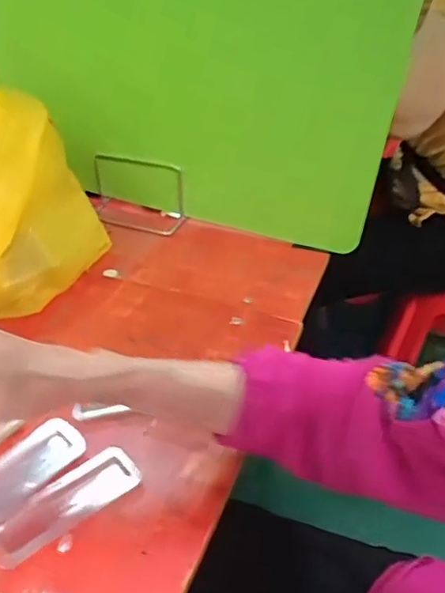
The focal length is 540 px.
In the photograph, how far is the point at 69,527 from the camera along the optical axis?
0.429 m

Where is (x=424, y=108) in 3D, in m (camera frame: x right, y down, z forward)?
(0.296, -0.276, 0.906)

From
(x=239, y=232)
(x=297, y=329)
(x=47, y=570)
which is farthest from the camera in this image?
(x=239, y=232)

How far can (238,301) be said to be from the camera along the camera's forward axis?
68.5cm

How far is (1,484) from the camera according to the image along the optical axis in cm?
44.5

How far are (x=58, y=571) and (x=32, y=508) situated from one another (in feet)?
0.203

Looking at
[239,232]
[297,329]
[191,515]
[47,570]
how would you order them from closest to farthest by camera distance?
[47,570], [191,515], [297,329], [239,232]

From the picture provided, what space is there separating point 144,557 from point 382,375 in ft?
0.769

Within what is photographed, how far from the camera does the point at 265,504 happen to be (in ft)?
2.055

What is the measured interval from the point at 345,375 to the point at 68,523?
0.258 meters

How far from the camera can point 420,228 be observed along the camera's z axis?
1012mm

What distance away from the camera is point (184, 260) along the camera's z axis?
2.454ft

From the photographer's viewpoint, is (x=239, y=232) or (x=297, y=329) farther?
(x=239, y=232)

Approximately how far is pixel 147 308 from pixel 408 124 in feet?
1.762

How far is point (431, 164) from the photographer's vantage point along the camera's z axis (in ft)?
3.350

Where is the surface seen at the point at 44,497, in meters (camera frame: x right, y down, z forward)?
(-0.157, 0.178, 0.448)

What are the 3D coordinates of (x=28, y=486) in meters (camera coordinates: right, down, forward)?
(-0.173, 0.169, 0.450)

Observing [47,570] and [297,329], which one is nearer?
[47,570]

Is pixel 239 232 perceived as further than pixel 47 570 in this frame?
Yes

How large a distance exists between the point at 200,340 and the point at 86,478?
8.77 inches

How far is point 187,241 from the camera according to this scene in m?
0.787

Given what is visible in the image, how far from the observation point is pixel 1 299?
0.629 meters

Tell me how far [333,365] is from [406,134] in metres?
0.621
